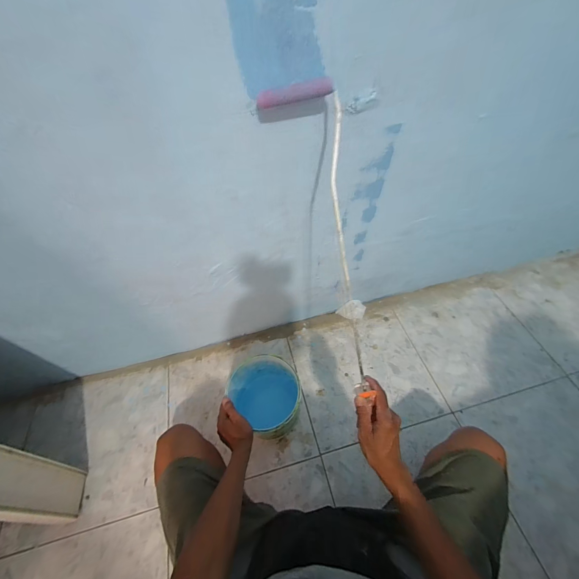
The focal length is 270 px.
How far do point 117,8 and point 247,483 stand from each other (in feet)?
2.978

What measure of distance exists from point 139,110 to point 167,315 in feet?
1.627

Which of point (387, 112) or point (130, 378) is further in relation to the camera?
point (130, 378)

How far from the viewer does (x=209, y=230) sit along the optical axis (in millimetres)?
546

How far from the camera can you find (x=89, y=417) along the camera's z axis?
2.618 feet

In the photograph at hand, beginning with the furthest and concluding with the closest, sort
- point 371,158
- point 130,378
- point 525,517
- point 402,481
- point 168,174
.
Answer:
point 130,378 > point 525,517 > point 371,158 > point 168,174 > point 402,481

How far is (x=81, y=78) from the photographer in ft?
1.089

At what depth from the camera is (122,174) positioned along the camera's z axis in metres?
0.428

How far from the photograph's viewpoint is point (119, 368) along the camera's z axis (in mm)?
877

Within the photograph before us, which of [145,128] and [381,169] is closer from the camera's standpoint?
[145,128]

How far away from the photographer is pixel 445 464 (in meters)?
0.502

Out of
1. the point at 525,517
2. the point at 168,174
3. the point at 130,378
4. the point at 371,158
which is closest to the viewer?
the point at 168,174

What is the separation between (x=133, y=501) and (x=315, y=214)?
84.8 centimetres

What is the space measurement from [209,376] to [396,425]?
0.621 m

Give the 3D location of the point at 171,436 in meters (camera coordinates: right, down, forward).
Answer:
(-0.263, 0.329, 0.592)

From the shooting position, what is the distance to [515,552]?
0.596 metres

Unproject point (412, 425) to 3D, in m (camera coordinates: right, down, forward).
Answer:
(0.352, 0.392, 0.761)

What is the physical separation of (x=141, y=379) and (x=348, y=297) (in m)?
0.733

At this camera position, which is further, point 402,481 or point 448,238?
point 448,238

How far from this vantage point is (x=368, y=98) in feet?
1.374

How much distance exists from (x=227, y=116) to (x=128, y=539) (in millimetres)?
935

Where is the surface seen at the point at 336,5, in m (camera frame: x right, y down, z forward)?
(0.058, -0.351, 0.327)

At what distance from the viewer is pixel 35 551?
2.064 ft
